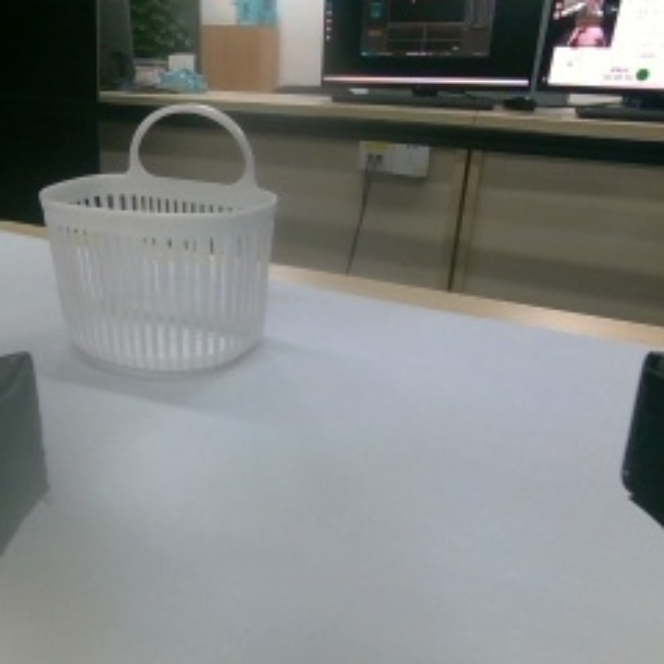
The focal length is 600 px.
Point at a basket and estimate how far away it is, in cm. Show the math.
Location: (159, 278)
Opposite edges: (53, 266), (272, 221)
Span in the image = √((272 − 53)² + (266 − 221)²) = 224 px
Physical span ≈ 12.9 cm
Distance = focal length × physical span / span in the image = 600 × 12.9 / 224 = 34.6 cm
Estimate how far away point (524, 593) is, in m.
0.206
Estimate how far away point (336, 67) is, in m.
1.804
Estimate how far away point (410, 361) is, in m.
0.365
